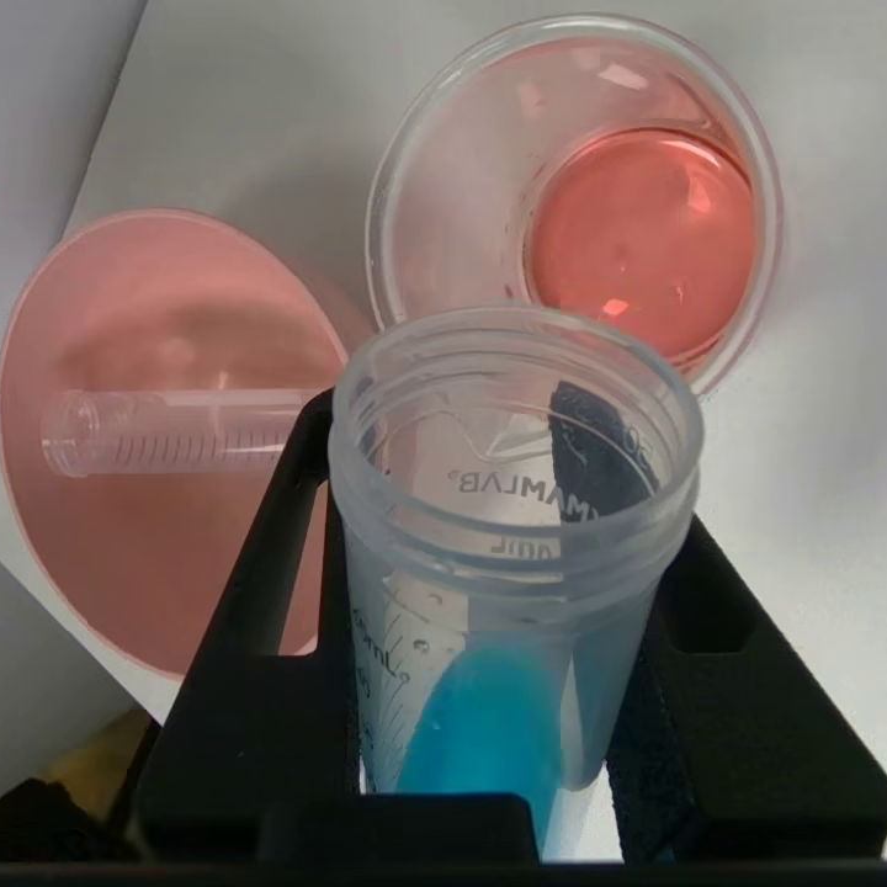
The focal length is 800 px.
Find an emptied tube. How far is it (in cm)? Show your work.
Pixel: (174, 429)
Opposite edges: (172, 391), (173, 474)
Size in the image = √((173 − 172)² + (474 − 391)²) = 83 px
True size ≈ 2.9 cm
Distance = focal length × true size / size in the image = 800 × 2.9 / 83 = 28.0 cm
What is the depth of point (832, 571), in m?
0.240
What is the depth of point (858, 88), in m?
0.216
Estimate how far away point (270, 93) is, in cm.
29.5
